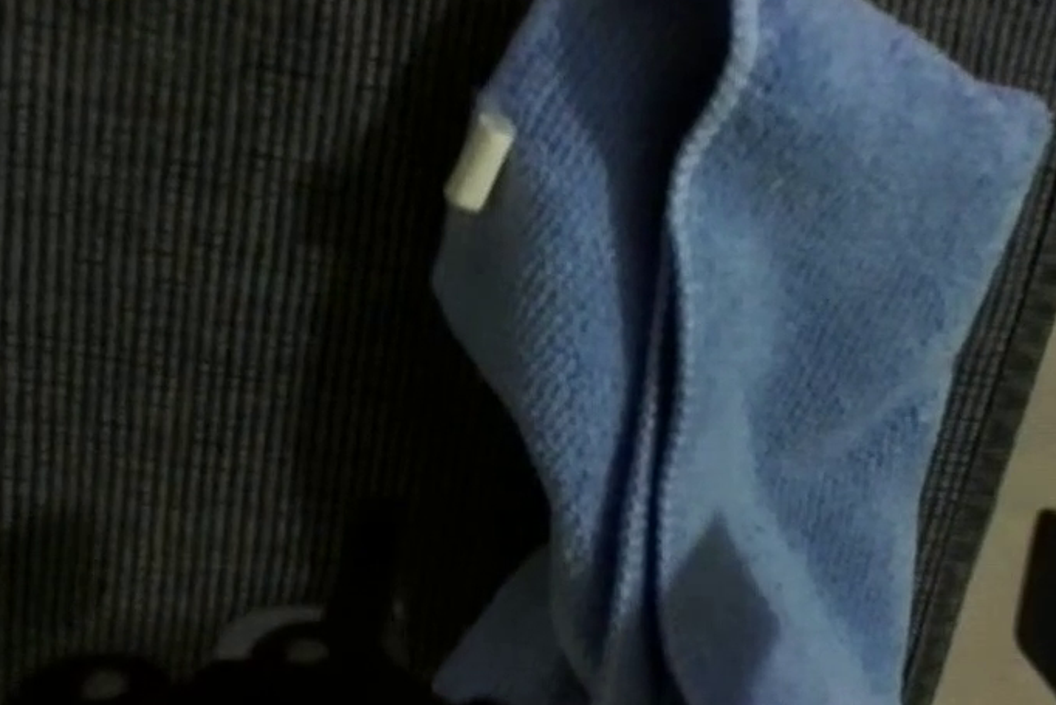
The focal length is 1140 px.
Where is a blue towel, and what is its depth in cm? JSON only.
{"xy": [711, 276], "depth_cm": 16.4}
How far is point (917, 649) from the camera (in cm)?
23.4
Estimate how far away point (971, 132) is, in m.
0.171
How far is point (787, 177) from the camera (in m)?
0.162
